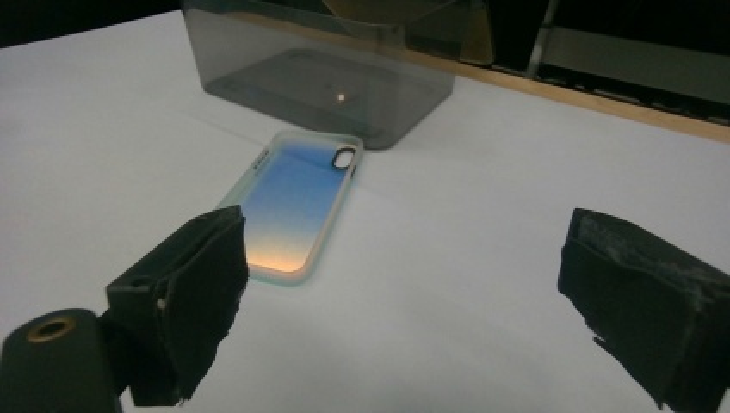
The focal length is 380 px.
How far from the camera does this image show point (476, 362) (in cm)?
17.5

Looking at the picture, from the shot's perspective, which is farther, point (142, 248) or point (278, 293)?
point (142, 248)

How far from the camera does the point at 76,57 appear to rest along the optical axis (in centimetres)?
45.0

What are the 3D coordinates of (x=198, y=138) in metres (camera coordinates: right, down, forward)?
(-0.140, -0.057, 0.317)

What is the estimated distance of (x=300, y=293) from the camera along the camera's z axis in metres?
0.202

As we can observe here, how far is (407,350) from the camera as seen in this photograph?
0.178m

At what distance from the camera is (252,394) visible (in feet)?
0.528

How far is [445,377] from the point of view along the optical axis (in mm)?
169

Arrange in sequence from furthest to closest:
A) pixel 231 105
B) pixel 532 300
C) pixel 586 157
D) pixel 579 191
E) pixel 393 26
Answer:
1. pixel 231 105
2. pixel 586 157
3. pixel 579 191
4. pixel 393 26
5. pixel 532 300

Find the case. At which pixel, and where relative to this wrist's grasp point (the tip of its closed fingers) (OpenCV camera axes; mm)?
[295, 205], offset (-56, -7, 143)

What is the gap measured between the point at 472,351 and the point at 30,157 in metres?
0.348

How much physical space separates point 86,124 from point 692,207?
19.37 inches

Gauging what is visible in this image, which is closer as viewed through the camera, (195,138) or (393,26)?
(393,26)

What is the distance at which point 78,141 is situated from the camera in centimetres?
30.8

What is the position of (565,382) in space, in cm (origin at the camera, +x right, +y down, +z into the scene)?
(9.1, 8.0, 16.8)

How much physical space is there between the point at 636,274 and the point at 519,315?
0.139 metres

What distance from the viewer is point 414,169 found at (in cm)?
29.1

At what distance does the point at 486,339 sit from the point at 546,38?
67.50 inches
